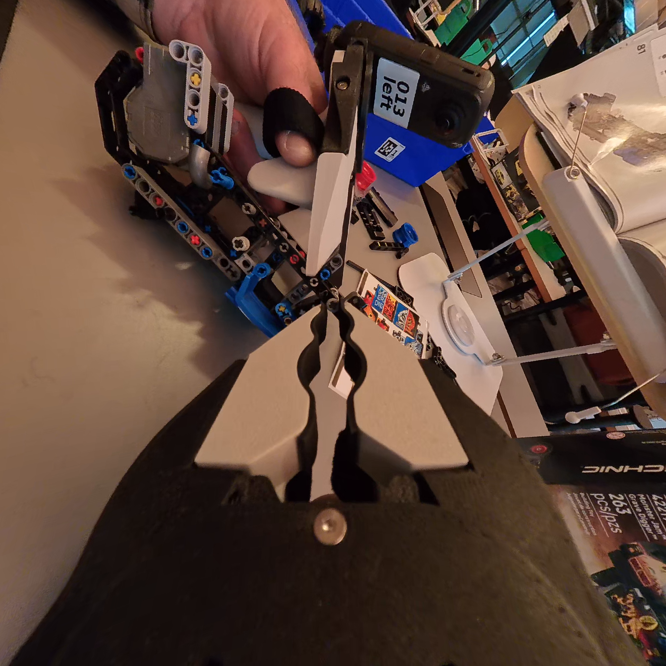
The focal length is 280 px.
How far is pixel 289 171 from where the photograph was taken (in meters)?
0.160

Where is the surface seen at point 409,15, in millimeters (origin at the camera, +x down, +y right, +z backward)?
(-2437, 587, -2144)

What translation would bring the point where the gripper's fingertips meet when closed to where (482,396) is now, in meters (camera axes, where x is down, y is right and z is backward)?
(0.099, 0.198, -0.218)

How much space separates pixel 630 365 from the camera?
25.8cm

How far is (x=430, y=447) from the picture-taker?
0.067m

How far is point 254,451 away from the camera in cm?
6.6

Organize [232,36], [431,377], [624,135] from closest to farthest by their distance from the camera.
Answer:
[431,377], [232,36], [624,135]

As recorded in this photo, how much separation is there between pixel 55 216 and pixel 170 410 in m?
0.112

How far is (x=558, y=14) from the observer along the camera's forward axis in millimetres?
1571

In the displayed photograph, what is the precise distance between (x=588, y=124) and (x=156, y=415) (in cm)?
43.1

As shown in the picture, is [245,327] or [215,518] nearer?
[215,518]

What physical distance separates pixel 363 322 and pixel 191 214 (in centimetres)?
10.8

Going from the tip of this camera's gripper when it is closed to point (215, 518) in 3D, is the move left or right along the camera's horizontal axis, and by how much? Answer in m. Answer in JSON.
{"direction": "left", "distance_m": 0.022}

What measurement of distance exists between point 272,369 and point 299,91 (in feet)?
0.519

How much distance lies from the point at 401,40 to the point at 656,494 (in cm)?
33.3

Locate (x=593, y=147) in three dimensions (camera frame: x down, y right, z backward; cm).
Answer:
(-17.3, 24.3, -26.0)

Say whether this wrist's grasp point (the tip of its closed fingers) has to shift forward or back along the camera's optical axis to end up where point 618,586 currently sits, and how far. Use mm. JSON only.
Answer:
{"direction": "forward", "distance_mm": 39}

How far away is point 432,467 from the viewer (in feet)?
0.207

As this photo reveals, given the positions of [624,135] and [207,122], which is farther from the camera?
[624,135]

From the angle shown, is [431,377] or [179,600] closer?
[179,600]

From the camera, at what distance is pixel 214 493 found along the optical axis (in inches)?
2.27

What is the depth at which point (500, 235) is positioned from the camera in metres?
1.745

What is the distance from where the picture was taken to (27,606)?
0.094 metres

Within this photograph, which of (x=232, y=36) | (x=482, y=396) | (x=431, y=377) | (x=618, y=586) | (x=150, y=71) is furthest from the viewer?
(x=482, y=396)

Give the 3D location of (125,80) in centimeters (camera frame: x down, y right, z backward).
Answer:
(-11.2, -9.2, -12.4)

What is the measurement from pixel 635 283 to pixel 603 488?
174 millimetres

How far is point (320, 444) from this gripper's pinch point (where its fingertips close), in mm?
98
